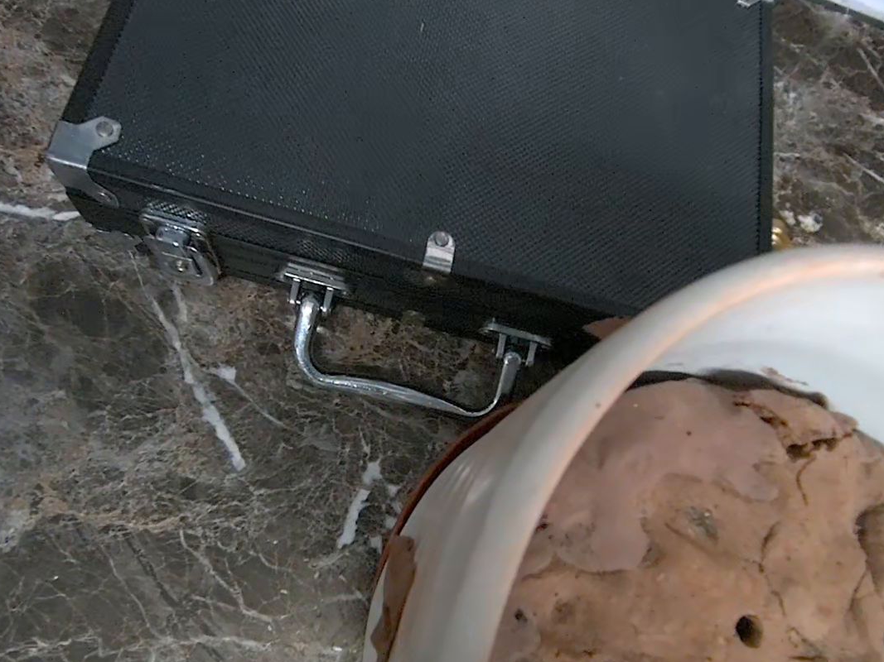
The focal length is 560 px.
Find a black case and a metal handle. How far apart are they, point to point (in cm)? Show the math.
Black case: pixel (356, 78), depth ≈ 23.2 cm
Metal handle: pixel (373, 388), depth ≈ 25.4 cm
Offset in the image plane ≈ 12.1 cm
Depth offset = 25.4 - 23.2 = 2.2 cm
Straight-line distance = sqrt(offset in the image plane^2 + depth offset^2) = sqrt(12.1^2 + 2.2^2) = 12.3 cm
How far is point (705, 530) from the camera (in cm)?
12.4
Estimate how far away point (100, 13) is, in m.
0.283
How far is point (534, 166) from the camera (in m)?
0.238
